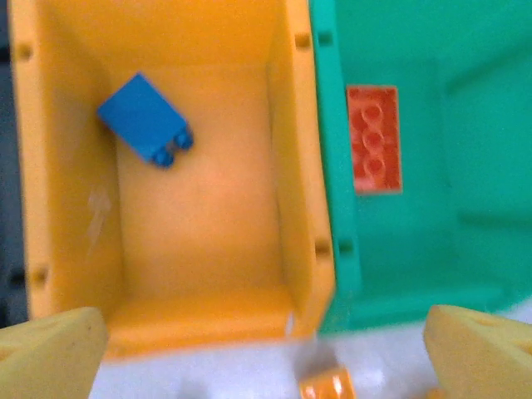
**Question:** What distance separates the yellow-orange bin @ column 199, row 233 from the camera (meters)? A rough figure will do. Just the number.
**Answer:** 0.21

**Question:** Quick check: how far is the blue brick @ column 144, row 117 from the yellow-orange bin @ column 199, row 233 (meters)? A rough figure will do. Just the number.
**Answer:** 0.08

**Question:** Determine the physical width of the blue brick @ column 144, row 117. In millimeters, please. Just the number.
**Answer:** 31

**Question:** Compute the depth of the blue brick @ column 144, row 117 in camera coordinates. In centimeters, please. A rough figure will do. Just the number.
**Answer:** 17

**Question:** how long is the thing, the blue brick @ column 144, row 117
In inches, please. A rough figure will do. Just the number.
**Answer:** 2

